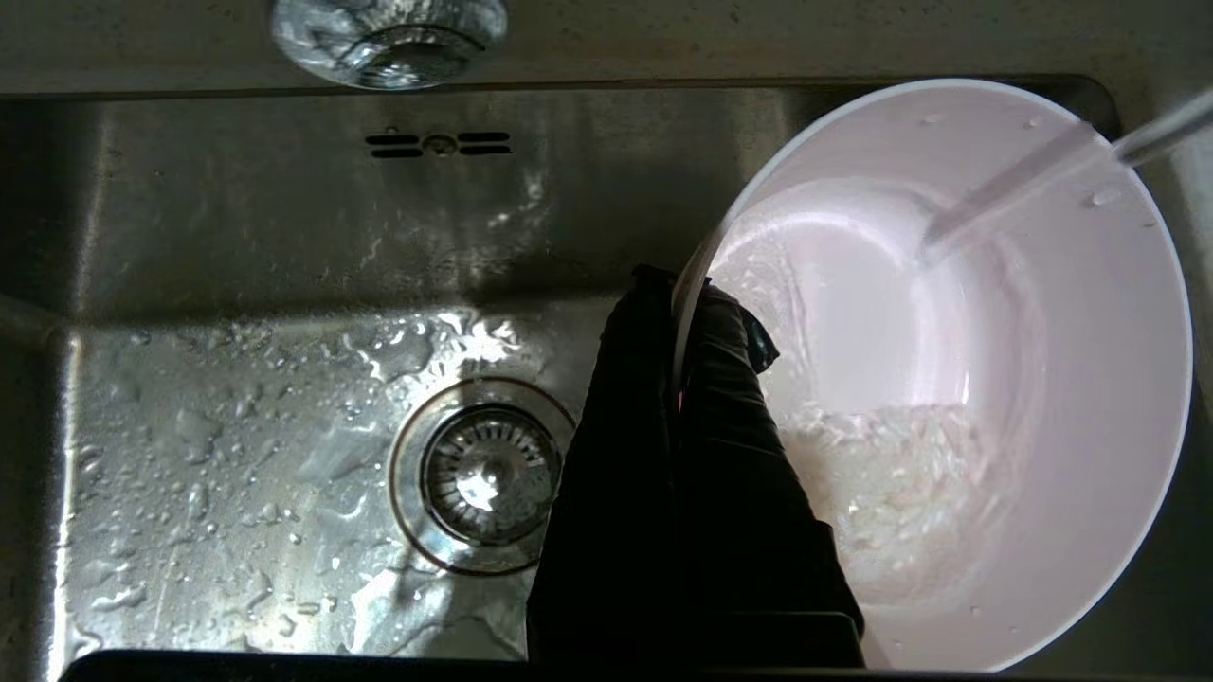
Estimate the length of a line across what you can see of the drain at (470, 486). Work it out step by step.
Actual size ≈ 11.7 cm
Edges: (448, 568), (500, 379)
Size in the image = sqrt((500 - 448)^2 + (568 - 379)^2) = 196 px
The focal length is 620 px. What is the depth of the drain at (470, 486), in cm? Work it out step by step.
Depth = focal length * actual size / size in the image = 620 * 11.7 / 196 = 37.0 cm
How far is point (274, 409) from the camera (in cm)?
36.7
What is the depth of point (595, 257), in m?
0.35
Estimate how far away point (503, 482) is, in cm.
38.0
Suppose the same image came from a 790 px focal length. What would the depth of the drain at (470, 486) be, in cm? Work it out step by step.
Depth = focal length * actual size / size in the image = 790 * 11.7 / 196 = 47.2 cm
